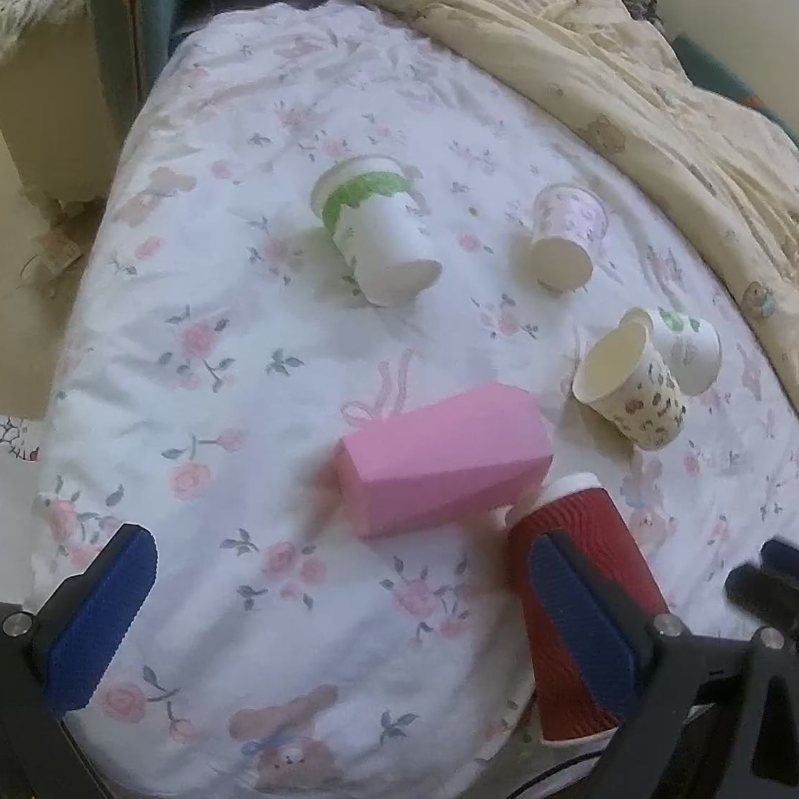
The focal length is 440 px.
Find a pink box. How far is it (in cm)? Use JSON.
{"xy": [443, 468], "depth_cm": 18.6}
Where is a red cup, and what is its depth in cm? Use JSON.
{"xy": [610, 543], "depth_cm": 17.3}
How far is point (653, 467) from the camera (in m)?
0.269
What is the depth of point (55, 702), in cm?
5.2
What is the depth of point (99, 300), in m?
0.230
